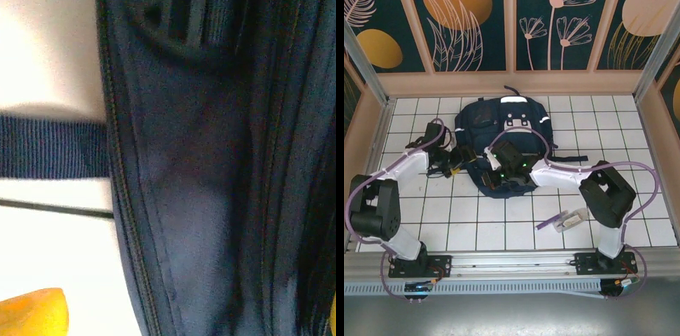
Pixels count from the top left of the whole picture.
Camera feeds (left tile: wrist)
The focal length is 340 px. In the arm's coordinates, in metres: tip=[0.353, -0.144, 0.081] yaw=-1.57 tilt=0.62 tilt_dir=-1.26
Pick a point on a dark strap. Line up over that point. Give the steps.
Dark strap: pixel (8, 146)
Going straight down, the gripper lands at: (147, 258)
Gap right in the image ≈ -0.034 m
Gap up in the image ≈ 0.038 m
Image right, in the arm's axes = (cos(yaw), sin(yaw)) = (cos(-1.57), sin(-1.57)) = (0.001, -1.000)
Image up, in the arm's axes = (-sin(yaw), cos(yaw)) = (1.000, 0.001)
Move = gap right * image right + gap up * image up = -0.034 * (0.001, -1.000) + 0.038 * (1.000, 0.001) = (0.038, 0.034) m
New position = tip + move = (0.353, -0.144) + (0.038, 0.034) = (0.391, -0.110) m
Distance to move = sqrt(0.038^2 + 0.034^2) = 0.051 m
Lined up before the move (within 0.02 m)? 0.051 >= 0.02, so no
